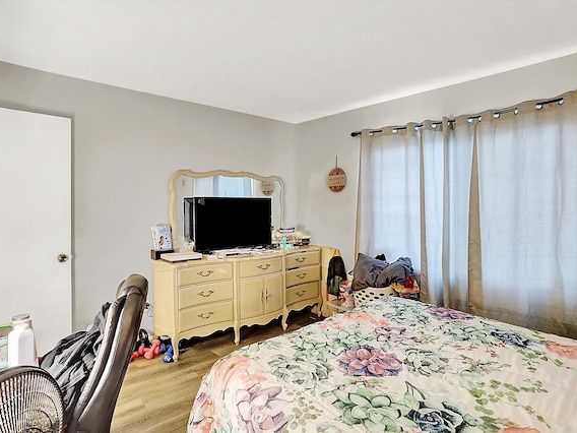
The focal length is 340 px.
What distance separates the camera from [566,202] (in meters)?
2.41

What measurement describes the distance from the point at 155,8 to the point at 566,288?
10.5 ft

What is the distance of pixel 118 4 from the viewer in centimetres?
184

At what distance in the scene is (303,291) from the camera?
13.0 ft

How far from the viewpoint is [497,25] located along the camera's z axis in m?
2.07

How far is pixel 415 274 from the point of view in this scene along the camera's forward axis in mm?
3320

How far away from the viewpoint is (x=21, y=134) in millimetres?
2681

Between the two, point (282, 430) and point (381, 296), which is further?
point (381, 296)

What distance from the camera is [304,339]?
72.6 inches

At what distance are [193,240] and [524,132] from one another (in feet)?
10.0

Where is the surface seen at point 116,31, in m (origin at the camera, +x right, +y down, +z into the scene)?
(-1.05, -1.13, 2.13)

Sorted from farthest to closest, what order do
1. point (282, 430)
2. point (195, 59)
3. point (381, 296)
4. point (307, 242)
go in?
1. point (307, 242)
2. point (381, 296)
3. point (195, 59)
4. point (282, 430)

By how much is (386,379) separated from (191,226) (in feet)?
8.58

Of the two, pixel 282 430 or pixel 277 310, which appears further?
pixel 277 310

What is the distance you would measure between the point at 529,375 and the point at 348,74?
2408 millimetres

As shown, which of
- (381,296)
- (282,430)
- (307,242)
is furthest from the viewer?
(307,242)

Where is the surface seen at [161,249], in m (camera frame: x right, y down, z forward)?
(-1.22, 0.32, 3.33)

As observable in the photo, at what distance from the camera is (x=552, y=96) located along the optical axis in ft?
8.26

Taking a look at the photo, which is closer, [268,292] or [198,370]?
[198,370]

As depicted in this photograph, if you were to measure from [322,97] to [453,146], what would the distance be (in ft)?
4.41

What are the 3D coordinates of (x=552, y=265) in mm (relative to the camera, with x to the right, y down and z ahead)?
(1917, 359, 2474)

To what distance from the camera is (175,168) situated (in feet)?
11.7

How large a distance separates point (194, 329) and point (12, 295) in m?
1.40
